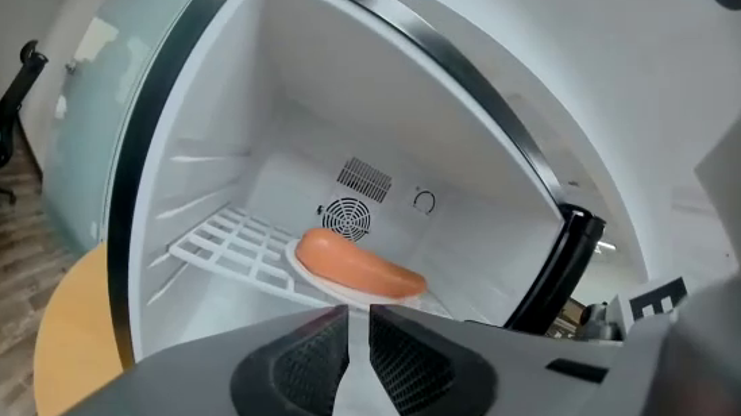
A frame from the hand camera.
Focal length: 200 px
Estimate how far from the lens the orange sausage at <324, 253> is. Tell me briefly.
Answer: Its depth is about 19.1 cm.
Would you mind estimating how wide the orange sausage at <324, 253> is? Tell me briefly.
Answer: Something like 4.1 cm.
